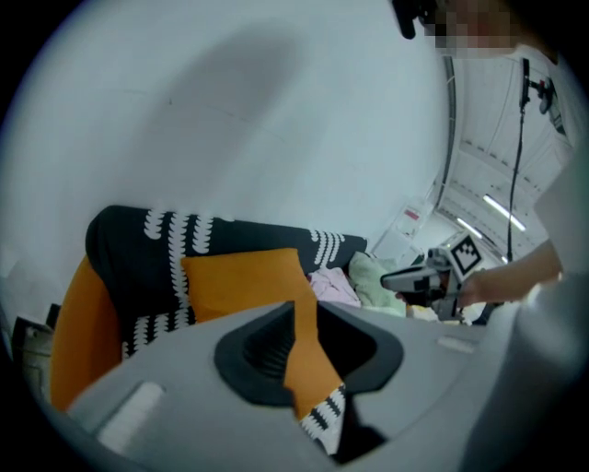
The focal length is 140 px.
Prompt: In terms of depth, which comes first from the camera: pixel [376, 225] or pixel [196, 228]?
(A) pixel [376, 225] (B) pixel [196, 228]
Response: (B) pixel [196, 228]

Prompt: Guess how far pixel [402, 217] is from the lens.
(A) 526.2 centimeters (B) 131.4 centimeters (C) 331.3 centimeters (D) 208.6 centimeters
Response: (B) 131.4 centimeters

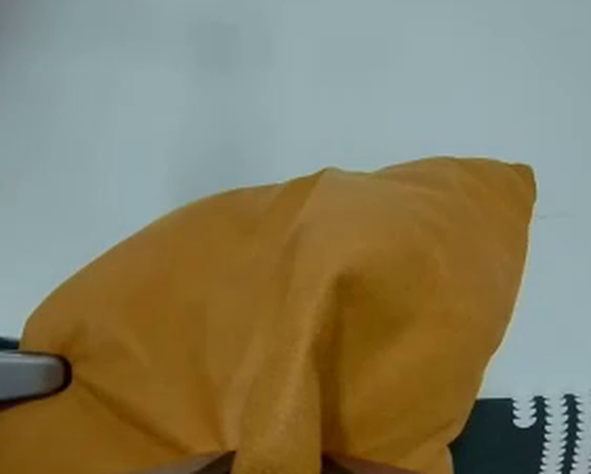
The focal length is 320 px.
Prompt: In terms of depth, which comes first from the camera: pixel [272, 171] or pixel [543, 169]?
(A) pixel [272, 171] (B) pixel [543, 169]
Response: (B) pixel [543, 169]

Prompt: Guess how far pixel [249, 102] is from the lens.
(A) 65.3 centimeters (B) 7.7 centimeters (C) 32.0 centimeters (D) 15.7 centimeters
Response: (A) 65.3 centimeters

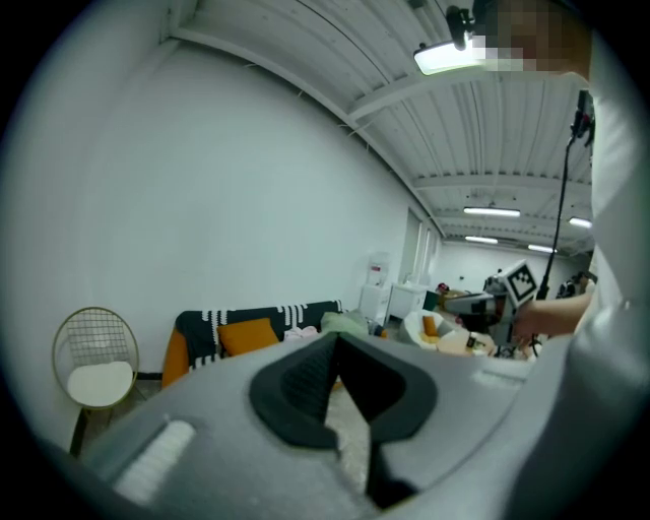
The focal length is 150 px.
Prompt: In terms of depth, which comes first from the camera: pixel [267, 169] or pixel [411, 300]?
(A) pixel [267, 169] (B) pixel [411, 300]
Response: (A) pixel [267, 169]

Prompt: Guess how far pixel [386, 287] is from the lens.
(A) 329.2 centimeters (B) 193.5 centimeters
Response: (B) 193.5 centimeters

